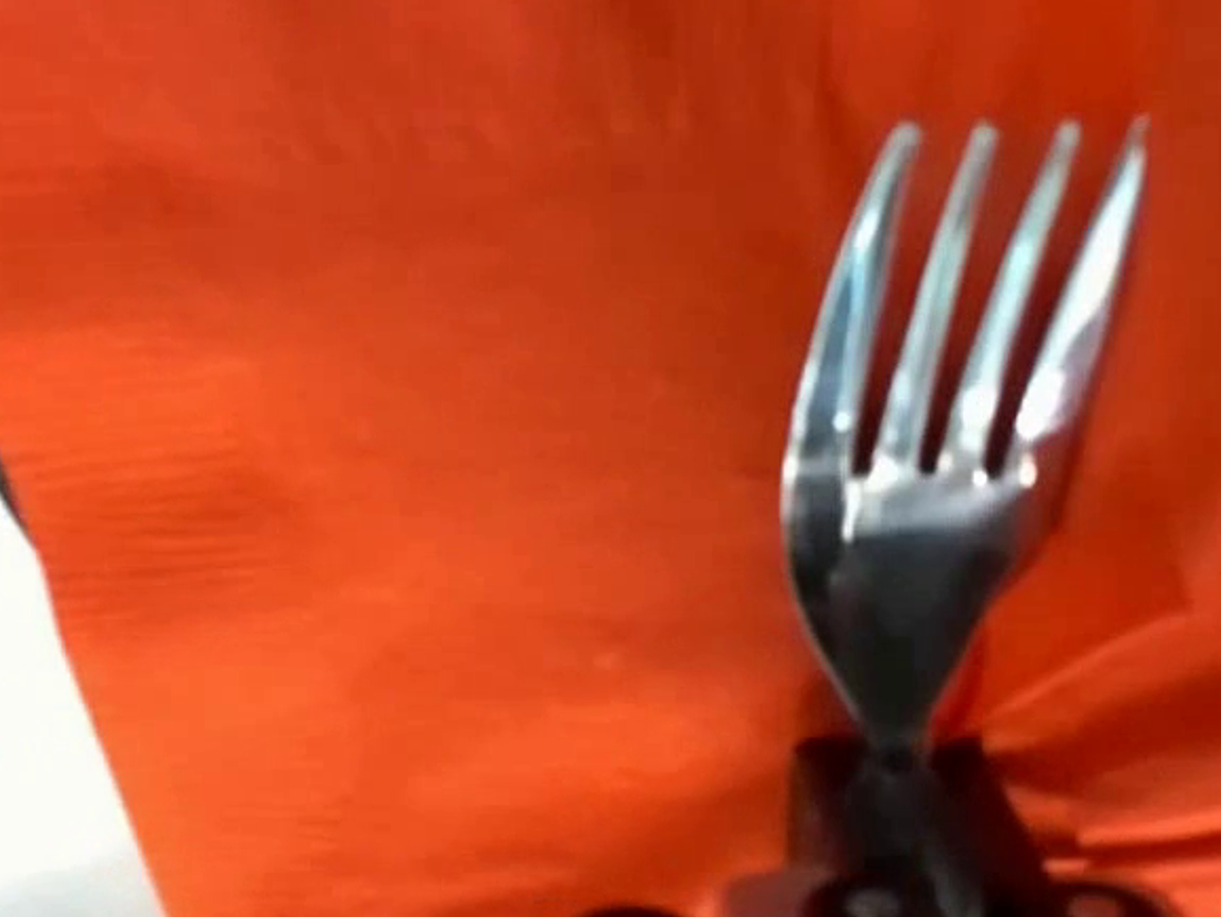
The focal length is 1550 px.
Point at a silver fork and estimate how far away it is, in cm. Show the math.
Position in the image: (915, 531)
Edge pixels: (802, 381), (1067, 453)
Size in pixels = √((1067 − 802)² + (453 − 381)²) = 275 px
Physical size ≈ 2.7 cm
Depth = focal length × physical size / size in pixels = 1550 × 2.7 / 275 = 15.2 cm
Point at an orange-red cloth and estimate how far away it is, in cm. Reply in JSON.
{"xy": [351, 472], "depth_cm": 15.9}
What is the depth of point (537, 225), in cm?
14.6
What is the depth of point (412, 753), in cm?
17.4
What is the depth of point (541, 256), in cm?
14.8
